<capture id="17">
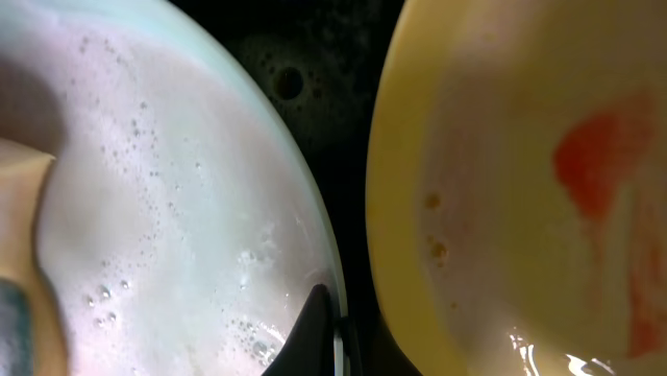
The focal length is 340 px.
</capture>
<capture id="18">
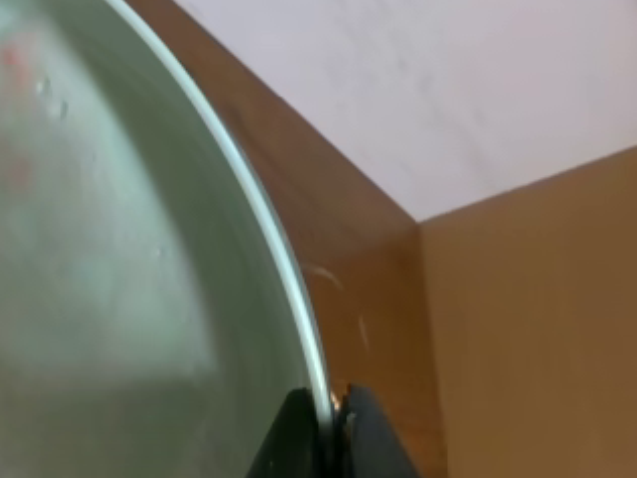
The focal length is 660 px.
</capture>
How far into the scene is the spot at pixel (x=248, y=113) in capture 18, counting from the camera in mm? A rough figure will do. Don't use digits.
six hundred thirty-seven millimetres

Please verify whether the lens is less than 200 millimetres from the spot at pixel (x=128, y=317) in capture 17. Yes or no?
yes

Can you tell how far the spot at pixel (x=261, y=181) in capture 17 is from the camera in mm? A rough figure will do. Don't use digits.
one hundred two millimetres

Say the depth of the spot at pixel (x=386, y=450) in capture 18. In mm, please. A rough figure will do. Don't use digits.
seventy-six millimetres

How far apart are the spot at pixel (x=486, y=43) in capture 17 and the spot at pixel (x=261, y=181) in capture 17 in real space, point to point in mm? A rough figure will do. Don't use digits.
seventy millimetres

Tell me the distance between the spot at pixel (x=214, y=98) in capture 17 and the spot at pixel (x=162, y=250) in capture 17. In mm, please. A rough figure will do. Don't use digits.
fifty-six millimetres

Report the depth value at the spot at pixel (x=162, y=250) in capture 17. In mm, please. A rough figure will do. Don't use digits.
one hundred sixteen millimetres

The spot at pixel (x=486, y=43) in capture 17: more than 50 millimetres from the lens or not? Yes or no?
yes

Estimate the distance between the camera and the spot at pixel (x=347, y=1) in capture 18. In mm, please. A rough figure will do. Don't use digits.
five hundred ninety-nine millimetres

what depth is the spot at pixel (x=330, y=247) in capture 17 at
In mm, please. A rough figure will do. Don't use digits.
ninety-eight millimetres

